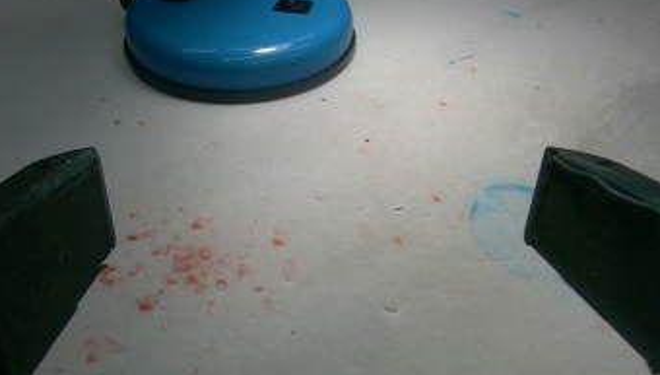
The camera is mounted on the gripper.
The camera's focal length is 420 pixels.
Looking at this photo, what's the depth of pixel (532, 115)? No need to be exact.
About 23 cm.
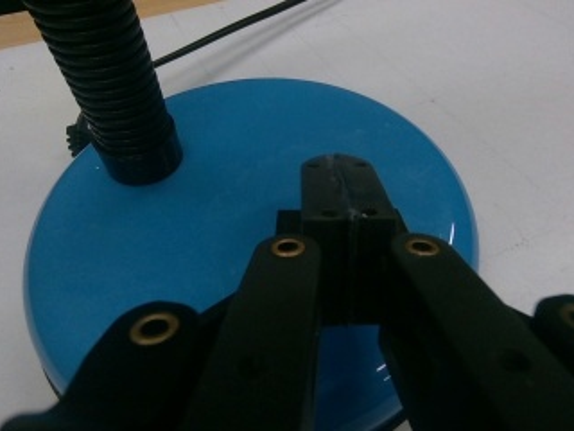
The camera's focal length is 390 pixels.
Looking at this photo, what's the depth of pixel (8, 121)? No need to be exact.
About 19 cm.
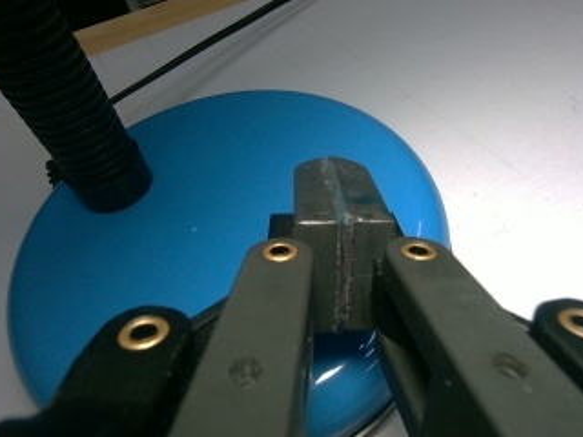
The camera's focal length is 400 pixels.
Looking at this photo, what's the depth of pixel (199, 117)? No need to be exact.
About 16 cm.
